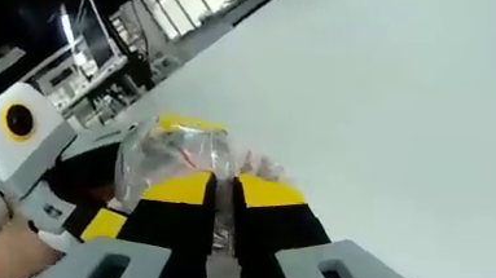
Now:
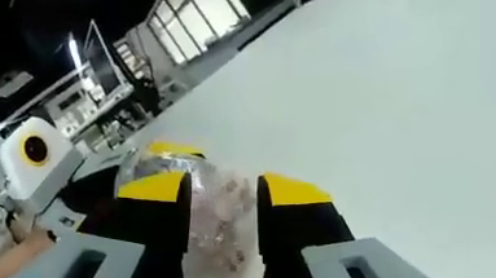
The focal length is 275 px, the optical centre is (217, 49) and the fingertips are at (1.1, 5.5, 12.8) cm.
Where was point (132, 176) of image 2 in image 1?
[138, 154]
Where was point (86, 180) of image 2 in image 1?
[77, 159]
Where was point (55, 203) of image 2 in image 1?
[38, 187]
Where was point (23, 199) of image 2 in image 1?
[3, 180]
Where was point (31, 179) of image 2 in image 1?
[13, 156]
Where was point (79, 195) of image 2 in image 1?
[66, 180]
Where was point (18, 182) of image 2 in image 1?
out of view
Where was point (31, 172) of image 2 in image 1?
[13, 148]
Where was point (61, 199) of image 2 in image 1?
[46, 183]
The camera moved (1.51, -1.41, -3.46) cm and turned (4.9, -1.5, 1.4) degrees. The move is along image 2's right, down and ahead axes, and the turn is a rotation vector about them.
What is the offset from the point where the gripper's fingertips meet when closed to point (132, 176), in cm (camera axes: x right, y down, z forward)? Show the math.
In image 1: (138, 154)
Lens distortion: too large to triangulate
Estimated depth ~ 14.6 cm
Right of the camera ~ -5.1 cm
Down from the camera ~ 7.6 cm
From the fingertips = (right, down, depth) - fingertips = (-5.1, 7.6, 14.6) - (1.1, 5.5, 12.8) = (-6.2, 2.1, 1.8) cm
Between the fingers? no
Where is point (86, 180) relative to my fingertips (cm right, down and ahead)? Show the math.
In image 1: (77, 159)
Lens distortion: too large to triangulate
Estimated depth ~ 18.3 cm
Right of the camera ~ -10.5 cm
Down from the camera ~ 10.4 cm
From the fingertips = (right, down, depth) - fingertips = (-10.5, 10.4, 18.3) - (1.1, 5.5, 12.8) = (-11.6, 4.9, 5.5) cm
Between the fingers? no
